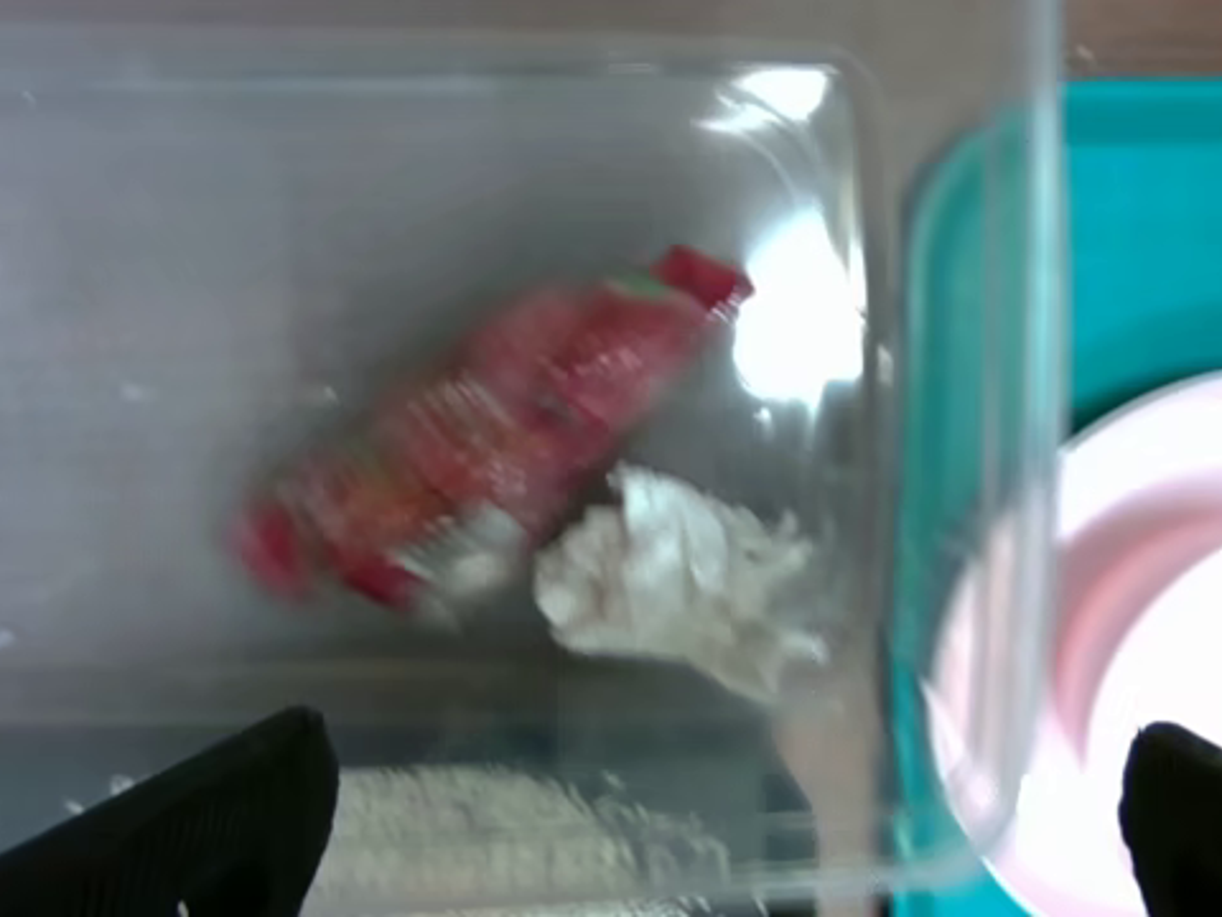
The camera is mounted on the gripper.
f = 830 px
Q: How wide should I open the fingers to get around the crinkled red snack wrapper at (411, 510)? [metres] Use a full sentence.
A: Side to side, the width of the crinkled red snack wrapper at (411, 510) is about 0.057 metres.
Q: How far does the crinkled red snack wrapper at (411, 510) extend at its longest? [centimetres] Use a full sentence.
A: The real-world length of the crinkled red snack wrapper at (411, 510) comes to approximately 16.1 centimetres.
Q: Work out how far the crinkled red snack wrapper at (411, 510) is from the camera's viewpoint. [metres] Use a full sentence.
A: Seen from the camera, the crinkled red snack wrapper at (411, 510) lies at a depth of 0.222 metres.
